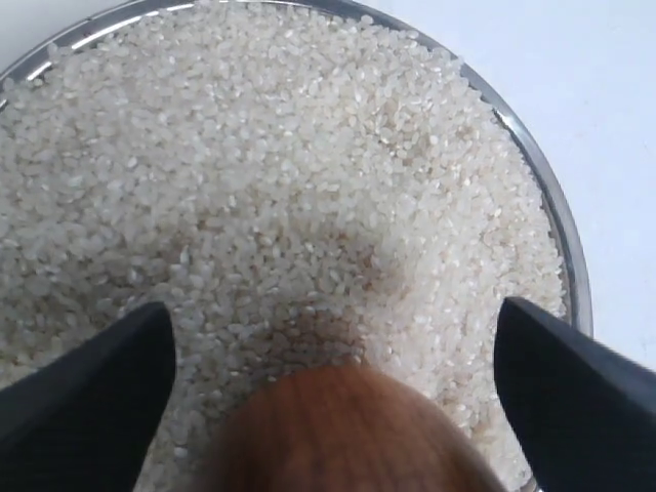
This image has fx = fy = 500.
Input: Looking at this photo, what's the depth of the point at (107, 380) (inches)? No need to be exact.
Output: 3 in
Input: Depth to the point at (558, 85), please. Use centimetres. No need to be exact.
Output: 25 cm
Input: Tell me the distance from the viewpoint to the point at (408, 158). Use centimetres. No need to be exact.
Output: 17 cm
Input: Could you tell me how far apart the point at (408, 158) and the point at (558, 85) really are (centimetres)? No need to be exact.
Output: 12 cm
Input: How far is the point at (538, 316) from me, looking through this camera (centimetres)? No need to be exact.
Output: 10 cm
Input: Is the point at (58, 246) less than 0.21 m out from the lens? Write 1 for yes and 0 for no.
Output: 1
